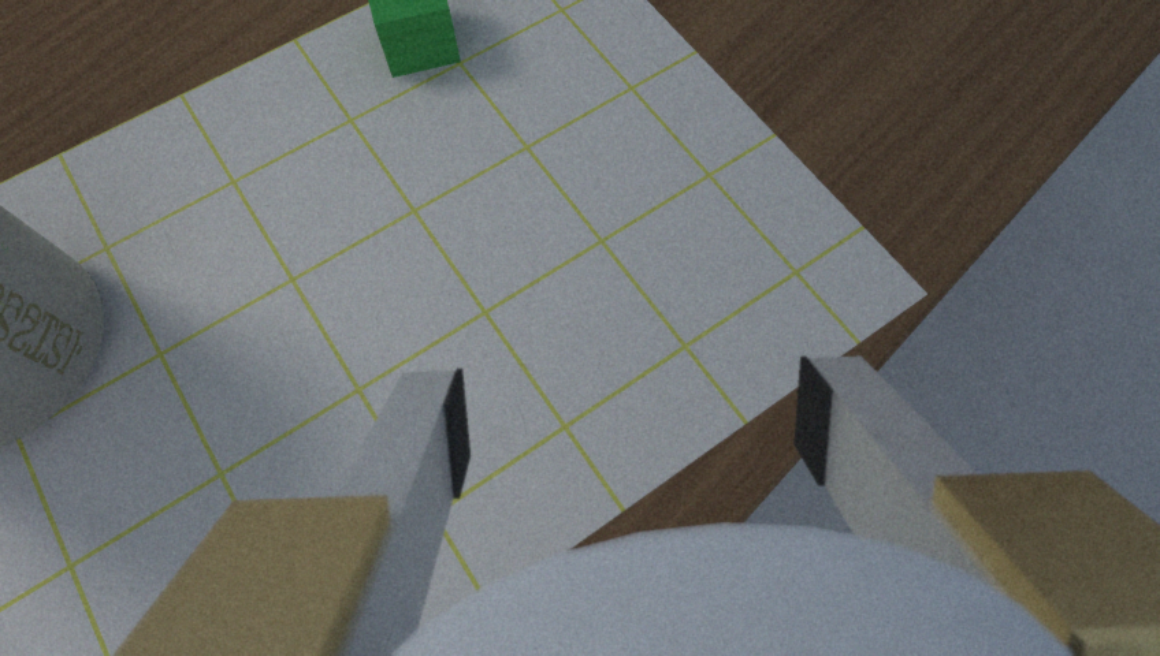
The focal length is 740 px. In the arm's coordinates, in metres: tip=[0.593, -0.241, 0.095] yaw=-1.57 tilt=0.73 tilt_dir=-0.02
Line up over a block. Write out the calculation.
Block: at (415, 34)
Spot straight below the gripper: (615, 478)
Error right in the image ~ -0.066 m
Error up in the image ~ 0.161 m
Image right, in the arm's axes = (cos(yaw), sin(yaw)) = (cos(-1.57), sin(-1.57)) = (0.001, -1.000)
Image up, in the arm's axes = (-sin(yaw), cos(yaw)) = (1.000, 0.001)
Move = error right * image right + error up * image up = -0.066 * (0.001, -1.000) + 0.161 * (1.000, 0.001) = (0.161, 0.066) m
Goal = tip + move = (0.593, -0.241) + (0.161, 0.066) = (0.754, -0.175) m
Distance to move = sqrt(0.161**2 + 0.066**2) = 0.174 m
Lined up to begin with (within 0.02 m)? 0.174 >= 0.02, so no
